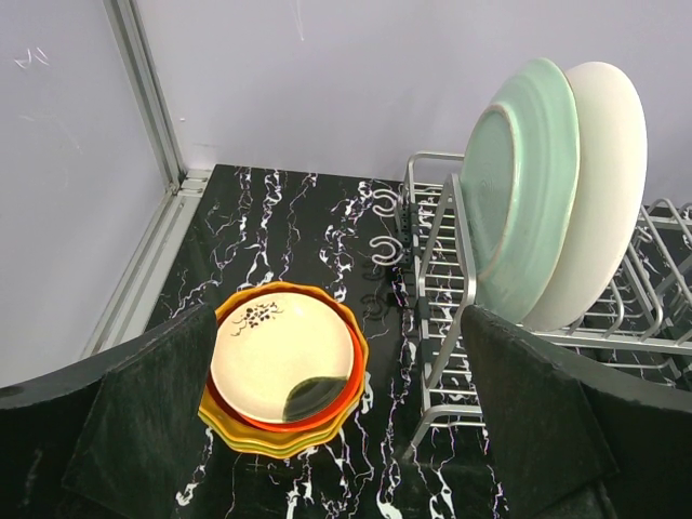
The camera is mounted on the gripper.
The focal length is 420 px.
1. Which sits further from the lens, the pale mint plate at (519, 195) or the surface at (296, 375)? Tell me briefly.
The surface at (296, 375).
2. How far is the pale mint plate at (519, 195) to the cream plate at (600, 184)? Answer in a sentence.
It comes to 1.7 inches.
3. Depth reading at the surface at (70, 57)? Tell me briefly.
Somewhere near 18.7 inches.
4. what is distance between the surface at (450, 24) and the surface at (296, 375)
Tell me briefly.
19.0 inches
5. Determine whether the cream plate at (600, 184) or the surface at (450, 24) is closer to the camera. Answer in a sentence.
The cream plate at (600, 184) is nearer.
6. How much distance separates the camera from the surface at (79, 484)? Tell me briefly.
Estimated at 2.8 inches.
